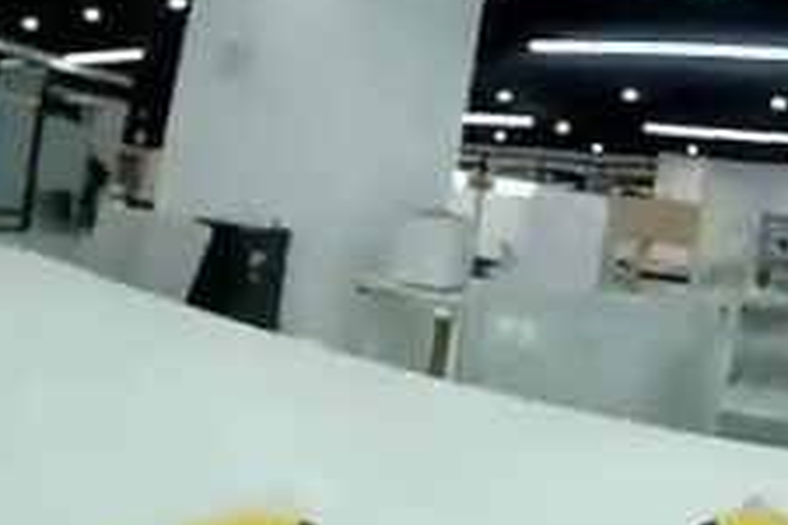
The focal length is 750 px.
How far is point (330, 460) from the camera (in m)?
0.643
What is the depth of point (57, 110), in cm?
513.0
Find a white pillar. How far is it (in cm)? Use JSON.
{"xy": [323, 82], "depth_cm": 291.9}
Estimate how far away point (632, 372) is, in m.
1.190
